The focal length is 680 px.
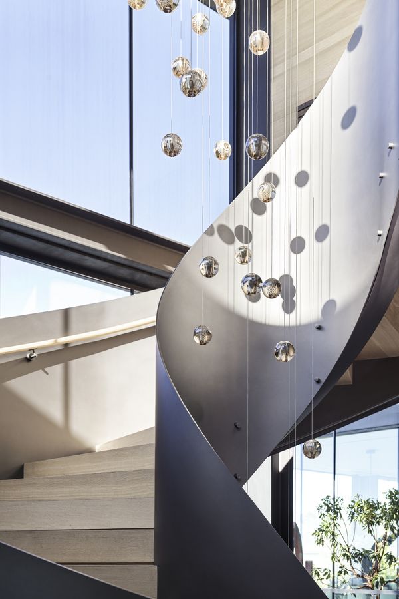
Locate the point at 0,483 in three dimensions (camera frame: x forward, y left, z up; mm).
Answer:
(3635, 1057, -976)

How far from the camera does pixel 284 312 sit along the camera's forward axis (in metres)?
3.84

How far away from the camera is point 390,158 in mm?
3035

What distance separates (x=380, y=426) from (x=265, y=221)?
250cm

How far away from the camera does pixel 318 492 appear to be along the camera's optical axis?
595 cm

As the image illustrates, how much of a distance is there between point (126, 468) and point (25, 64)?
3.40 m

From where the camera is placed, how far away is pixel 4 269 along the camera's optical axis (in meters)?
5.08

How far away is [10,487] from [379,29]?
9.55 ft

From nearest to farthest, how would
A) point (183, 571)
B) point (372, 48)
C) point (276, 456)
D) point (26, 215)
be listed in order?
point (183, 571)
point (372, 48)
point (26, 215)
point (276, 456)

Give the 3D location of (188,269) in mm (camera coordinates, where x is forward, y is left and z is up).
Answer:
(3953, 63, 175)

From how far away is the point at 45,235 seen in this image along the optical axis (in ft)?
16.7

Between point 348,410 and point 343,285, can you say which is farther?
point 348,410

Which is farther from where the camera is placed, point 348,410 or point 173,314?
point 348,410

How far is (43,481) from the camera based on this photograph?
346 centimetres

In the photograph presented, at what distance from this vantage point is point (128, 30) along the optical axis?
6.15m

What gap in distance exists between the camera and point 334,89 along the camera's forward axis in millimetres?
3615

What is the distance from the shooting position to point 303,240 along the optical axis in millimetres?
3791

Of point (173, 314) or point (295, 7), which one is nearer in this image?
point (173, 314)

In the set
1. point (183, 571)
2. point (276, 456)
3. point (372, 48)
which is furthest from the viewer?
point (276, 456)

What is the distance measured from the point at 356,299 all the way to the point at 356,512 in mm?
2885

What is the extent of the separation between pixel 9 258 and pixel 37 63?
1602 mm

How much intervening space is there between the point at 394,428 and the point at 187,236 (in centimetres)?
246

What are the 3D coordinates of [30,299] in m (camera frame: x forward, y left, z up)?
(5.16, 1.28, 0.00)
